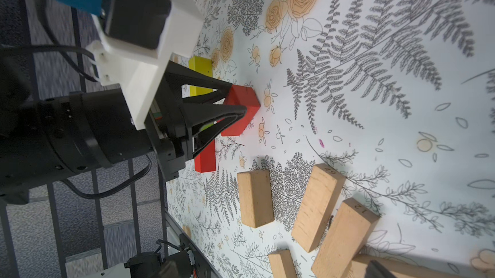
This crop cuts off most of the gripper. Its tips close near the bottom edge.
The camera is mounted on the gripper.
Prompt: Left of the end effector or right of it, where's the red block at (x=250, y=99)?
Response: left

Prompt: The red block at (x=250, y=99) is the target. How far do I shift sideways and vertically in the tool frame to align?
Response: 2.4 centimetres to the left, 4.7 centimetres up

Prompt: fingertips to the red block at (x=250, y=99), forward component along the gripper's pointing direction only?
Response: approximately 17.5 centimetres

